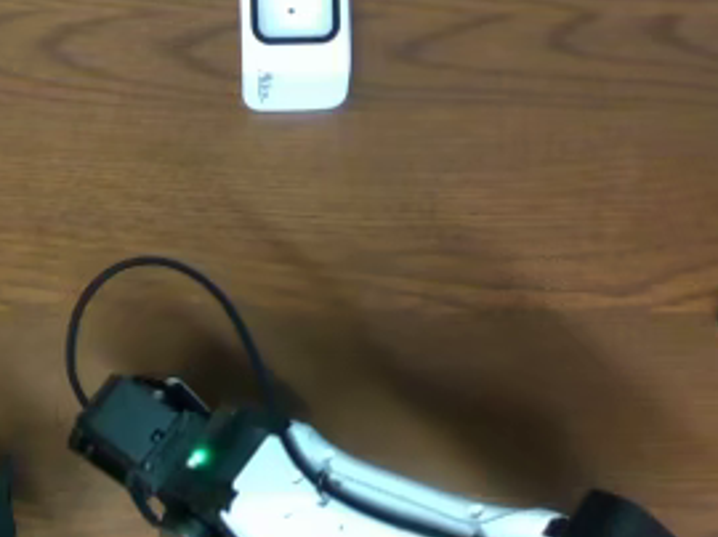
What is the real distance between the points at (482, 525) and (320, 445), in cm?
11.0
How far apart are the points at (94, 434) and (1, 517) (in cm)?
7.4
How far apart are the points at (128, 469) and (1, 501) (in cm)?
8.1
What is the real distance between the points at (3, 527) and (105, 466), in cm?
6.9
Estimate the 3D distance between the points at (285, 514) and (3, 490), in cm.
22.3
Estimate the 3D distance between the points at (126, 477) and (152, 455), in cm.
3.4
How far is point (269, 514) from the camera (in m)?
0.587
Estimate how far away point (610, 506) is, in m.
0.480
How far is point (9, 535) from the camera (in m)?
0.706
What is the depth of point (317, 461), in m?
0.590
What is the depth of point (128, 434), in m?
0.695
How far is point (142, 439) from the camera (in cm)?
69.4
